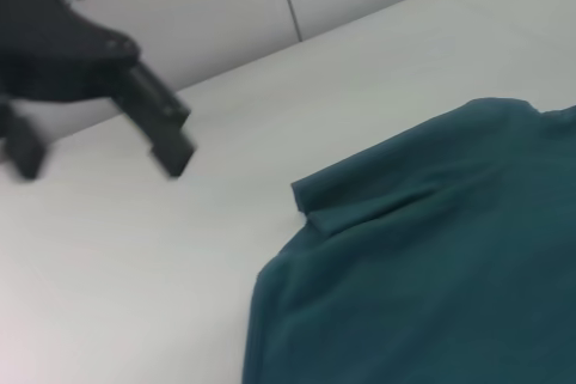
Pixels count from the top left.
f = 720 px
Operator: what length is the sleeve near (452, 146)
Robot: About 7.7 inches
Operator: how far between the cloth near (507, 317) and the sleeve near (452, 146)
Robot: About 6.6 inches
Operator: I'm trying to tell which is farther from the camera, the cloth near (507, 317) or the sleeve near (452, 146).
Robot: The sleeve
